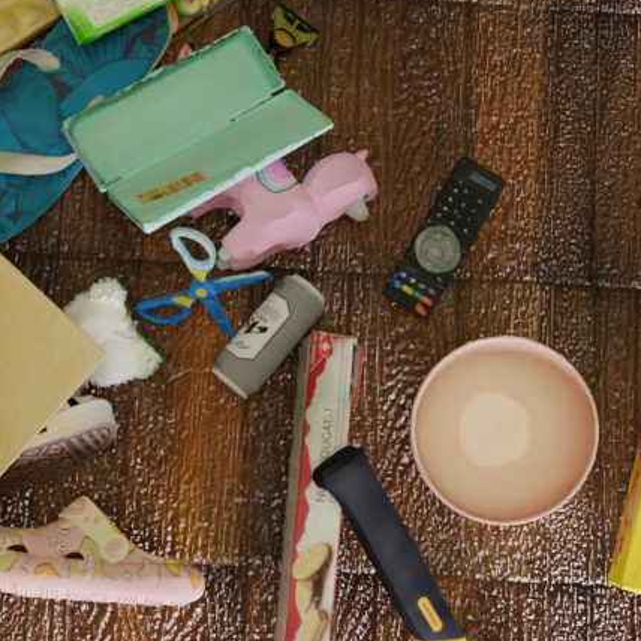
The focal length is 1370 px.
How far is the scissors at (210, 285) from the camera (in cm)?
113.6
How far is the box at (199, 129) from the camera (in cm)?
112.9
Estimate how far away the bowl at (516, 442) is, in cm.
112.9
